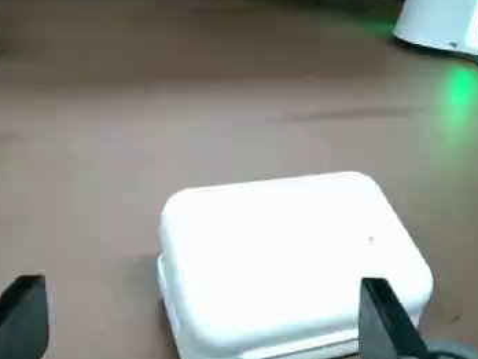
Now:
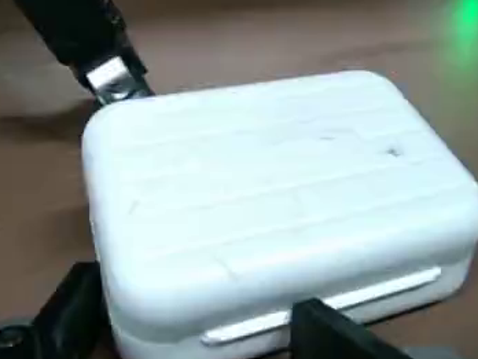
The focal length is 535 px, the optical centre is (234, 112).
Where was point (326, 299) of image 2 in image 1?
[319, 337]
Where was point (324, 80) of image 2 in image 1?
[327, 181]
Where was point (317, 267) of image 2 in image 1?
[315, 316]
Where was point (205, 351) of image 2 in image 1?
out of view
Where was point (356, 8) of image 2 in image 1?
[359, 83]
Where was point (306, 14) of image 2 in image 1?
[316, 86]
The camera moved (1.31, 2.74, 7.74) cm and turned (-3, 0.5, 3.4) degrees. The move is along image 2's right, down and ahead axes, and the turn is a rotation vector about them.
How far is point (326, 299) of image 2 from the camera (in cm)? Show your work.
Match in image 1: (319, 337)
Lens distortion: small
Corrected for the turn = (319, 337) rotated by (3, -0.5, -3.4) degrees = (325, 299)
Disparity in x = 325 - 326 = -1 px, too small to triangulate
Depth by eye ≈ 13.4 cm
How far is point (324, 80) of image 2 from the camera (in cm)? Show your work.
Match in image 1: (327, 181)
Lens distortion: small
Corrected for the turn = (327, 181) rotated by (3, -0.5, -3.4) degrees = (325, 147)
Disparity in y = 147 - 80 = 67 px
Pixels from centre = 147 - 112 = 35 px
Depth = (focal length * move down - pixels from centre * move ahead) / disparity = (535 * 2.74 - 35 * 7.74) / 67 = (1465.9 - 270.9) / 67 = 1195 / 67 = 17.8 cm
